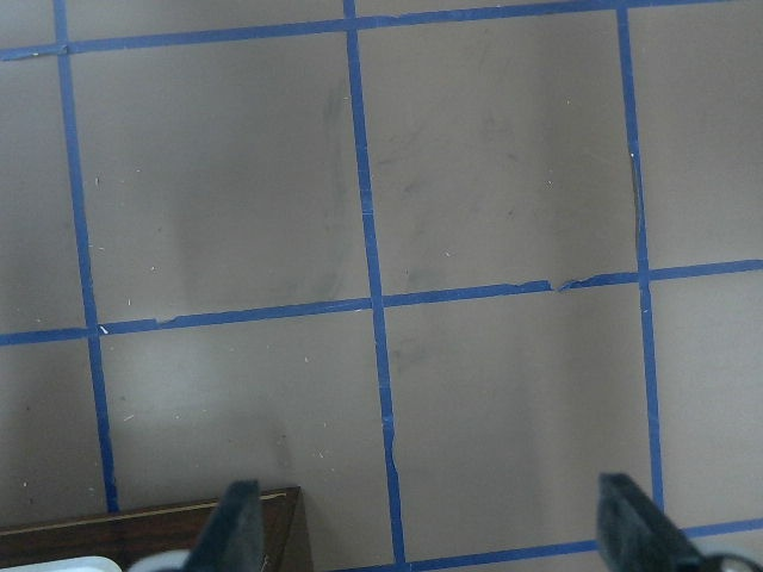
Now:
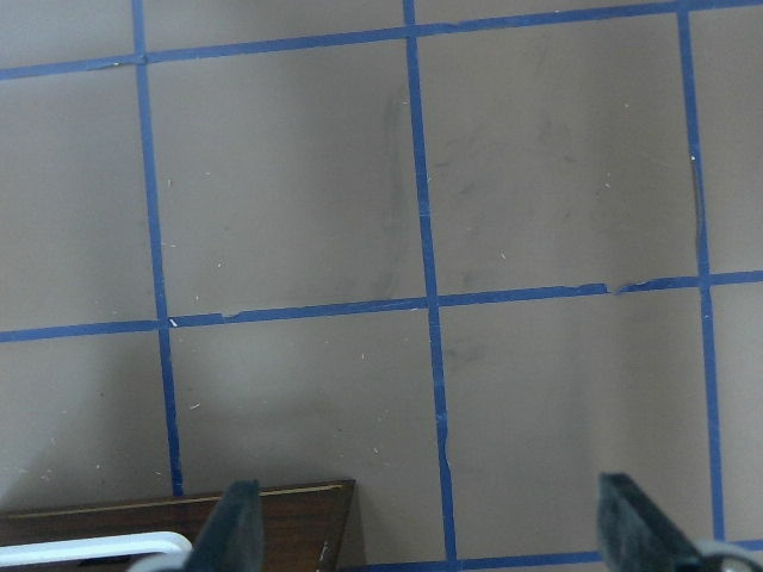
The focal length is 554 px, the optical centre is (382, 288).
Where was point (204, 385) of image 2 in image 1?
[139, 394]
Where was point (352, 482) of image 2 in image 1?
[296, 489]
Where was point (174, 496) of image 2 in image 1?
[109, 512]
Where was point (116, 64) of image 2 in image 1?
[35, 55]
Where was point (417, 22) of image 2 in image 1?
[358, 14]
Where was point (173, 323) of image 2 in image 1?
[104, 330]
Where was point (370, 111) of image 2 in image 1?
[309, 106]
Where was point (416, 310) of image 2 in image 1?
[360, 311]
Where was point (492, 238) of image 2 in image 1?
[437, 237]
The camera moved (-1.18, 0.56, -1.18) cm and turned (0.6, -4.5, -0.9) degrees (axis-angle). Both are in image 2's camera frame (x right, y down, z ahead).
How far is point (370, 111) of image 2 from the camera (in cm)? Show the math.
Same point in image 1: (309, 106)
Lens distortion: small
With the camera's turn undone = (309, 106) rotated by (-0.6, 4.5, 0.9) degrees = (356, 113)
Shift in x = 356 - 370 = -14 px
Pixels from centre = 356 - 382 = -26 px
Depth = (focal length × move right - pixels from centre × move ahead) / shift = (554 × (-1.18) - (-26) × (-1.18)) / (-14) = (-653.72 - 30.68) / (-14) = -684.4 / (-14) = 48.9 cm
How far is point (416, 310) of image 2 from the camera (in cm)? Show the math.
Same point in image 1: (360, 311)
Lens distortion: small
With the camera's turn undone = (360, 311) rotated by (-0.6, 4.5, 0.9) degrees = (403, 317)
Shift in x = 403 - 416 = -13 px
Pixels from centre = 403 - 382 = 21 px
Depth = (focal length × move right - pixels from centre × move ahead) / shift = (554 × (-1.18) - 21 × (-1.18)) / (-13) = (-653.72 - (-24.78)) / (-13) = -628.94 / (-13) = 48.4 cm
